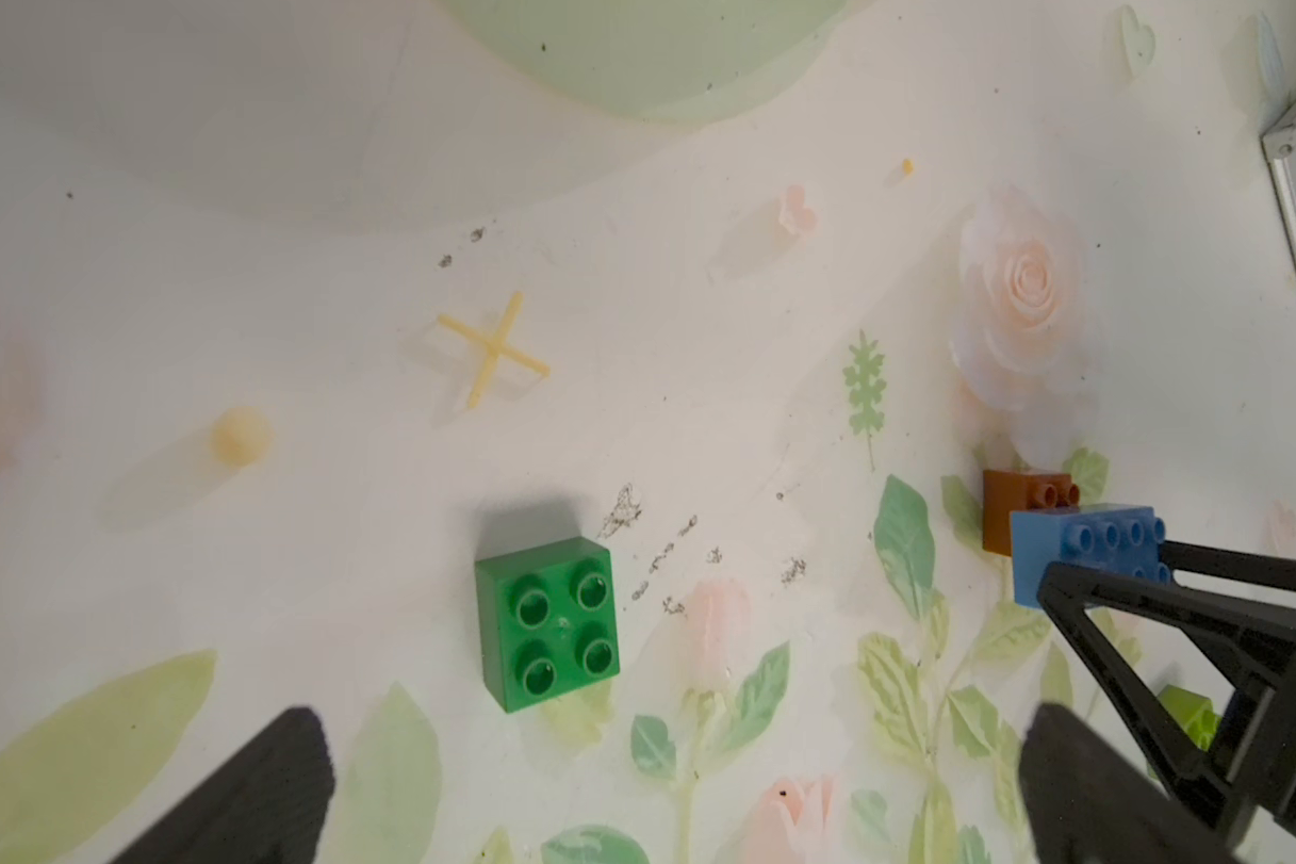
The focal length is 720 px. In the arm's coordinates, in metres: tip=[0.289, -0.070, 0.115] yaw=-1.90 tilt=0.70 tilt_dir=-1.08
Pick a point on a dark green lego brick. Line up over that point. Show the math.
Dark green lego brick: at (544, 589)
Where the gripper would land: (485, 566)
Gap right in the image ≈ 0.011 m
Gap up in the image ≈ -0.005 m
Image right, in the arm's axes = (cos(yaw), sin(yaw)) = (cos(-1.90), sin(-1.90)) = (-0.323, -0.946)
Image up, in the arm's axes = (-sin(yaw), cos(yaw)) = (0.946, -0.323)
Move = gap right · image right + gap up · image up = 0.011 · (-0.323, -0.946) + (-0.005) · (0.946, -0.323) = (-0.008, -0.009) m
Target = tip + move = (0.289, -0.070) + (-0.008, -0.009) = (0.281, -0.079) m
Length of the move = √((-0.008)² + (-0.009)²) = 0.012 m
Lined up before moving (within 0.02 m)? 0.012 < 0.02, so yes
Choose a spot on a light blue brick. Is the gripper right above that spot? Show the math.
Light blue brick: at (1104, 536)
Where the gripper would land: (485, 566)
Gap right in the image ≈ 0.215 m
Gap up in the image ≈ -0.012 m, after correcting for the viewing angle (in raw pixels, the point is above the landing spot)
Image right, in the arm's axes = (cos(yaw), sin(yaw)) = (cos(-1.90), sin(-1.90)) = (-0.323, -0.946)
Image up, in the arm's axes = (-sin(yaw), cos(yaw)) = (0.946, -0.323)
Move = gap right · image right + gap up · image up = 0.215 · (-0.323, -0.946) + (-0.012) · (0.946, -0.323) = (-0.081, -0.200) m
Target = tip + move = (0.289, -0.070) + (-0.081, -0.200) = (0.208, -0.270) m
Length of the move = √((-0.081)² + (-0.200)²) = 0.216 m
Lined up (within 0.02 m)? 0.216 ≥ 0.02, so no
